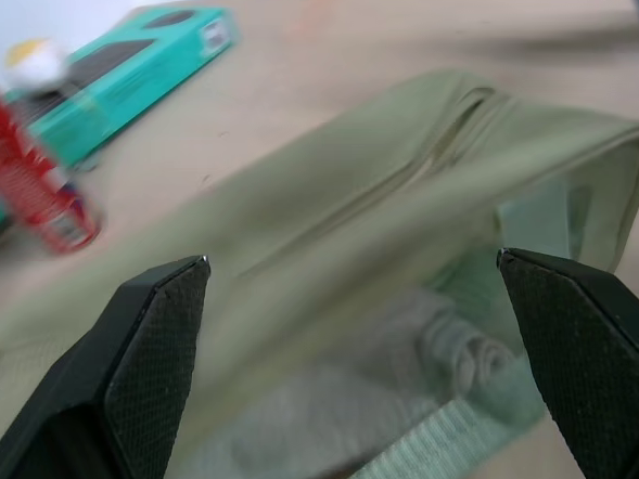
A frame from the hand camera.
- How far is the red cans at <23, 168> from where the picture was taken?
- 311 mm
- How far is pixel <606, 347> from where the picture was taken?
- 65 mm
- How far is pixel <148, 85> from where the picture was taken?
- 486 mm
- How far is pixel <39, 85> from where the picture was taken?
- 445 mm
